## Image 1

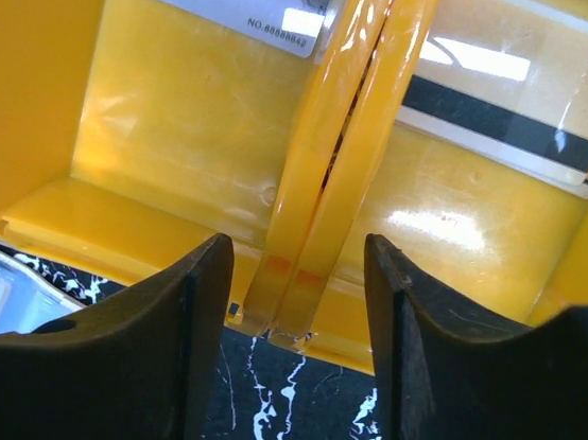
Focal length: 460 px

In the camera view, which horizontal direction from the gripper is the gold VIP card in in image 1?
right
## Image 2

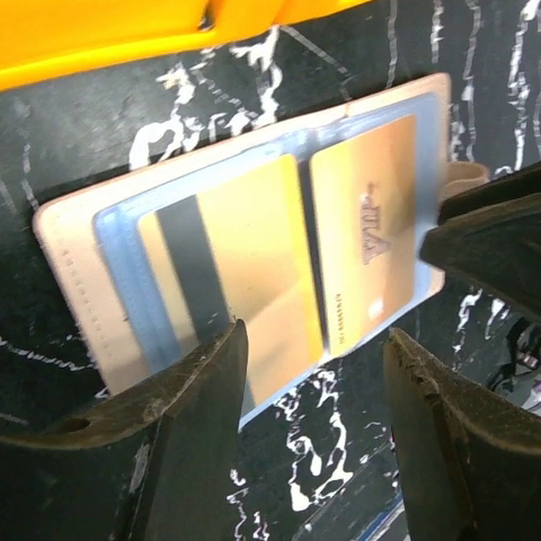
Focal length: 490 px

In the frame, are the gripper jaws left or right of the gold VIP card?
left
